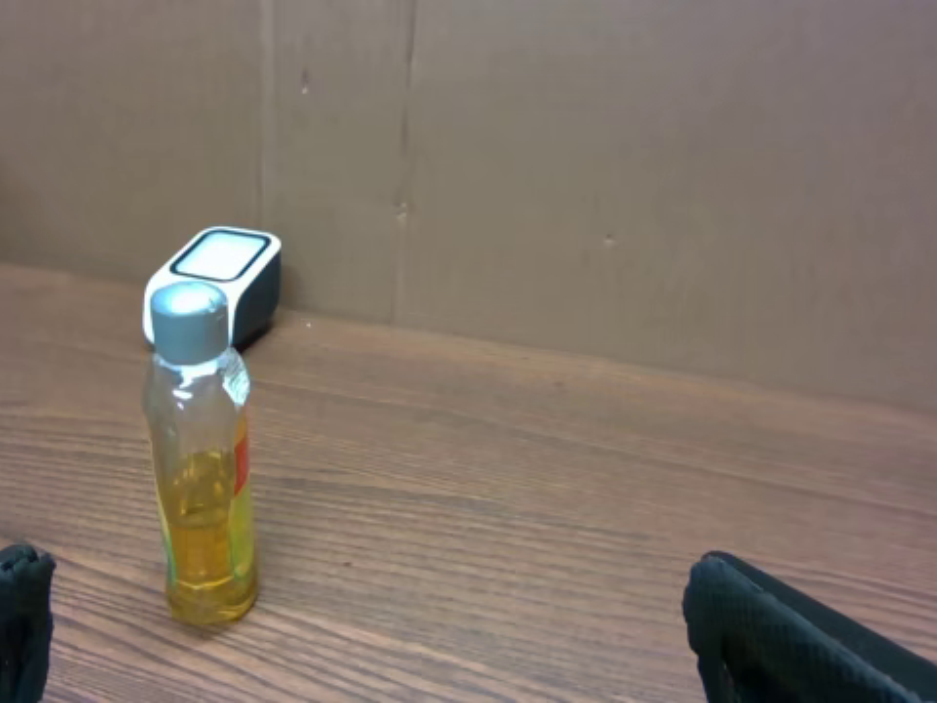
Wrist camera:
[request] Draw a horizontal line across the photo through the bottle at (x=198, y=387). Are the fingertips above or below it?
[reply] below
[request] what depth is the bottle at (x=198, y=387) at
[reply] ~10.4 in
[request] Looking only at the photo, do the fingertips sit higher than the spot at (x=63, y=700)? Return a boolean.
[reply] true
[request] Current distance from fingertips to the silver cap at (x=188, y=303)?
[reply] ~7.3 in
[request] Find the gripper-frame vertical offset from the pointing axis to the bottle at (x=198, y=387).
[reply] 2.1 in down
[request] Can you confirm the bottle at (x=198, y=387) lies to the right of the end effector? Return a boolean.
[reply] false
